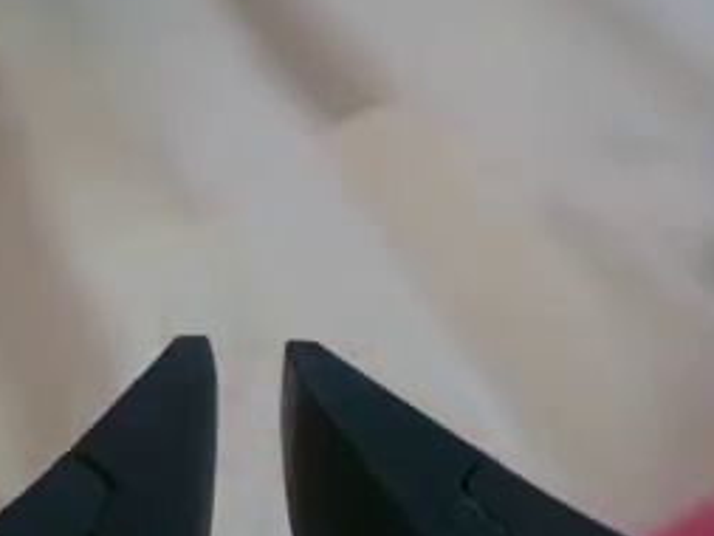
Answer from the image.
What distance is the point at (613, 260) from the camera at, in inches? Roughly is fine.
=> roughly 11 inches
How far from the point at (18, 396) is the point at (255, 297), in inches? Roughly is fine.
=> roughly 3 inches
Less than 15 inches from the camera: is that where the point at (18, 396) is? True or false?
=> true
What's the camera's distance to the point at (29, 382), in inches? Roughly is fine.
=> roughly 10 inches
Depth estimate for the point at (255, 297), please. Measure in inches. Roughly is fine.
=> roughly 11 inches
Which sits closer to the camera, the point at (100, 252) or the point at (52, 497), in this frame?
=> the point at (52, 497)
camera to the point at (644, 198) distance pls
Measure in inches. Roughly is fine.
=> roughly 12 inches
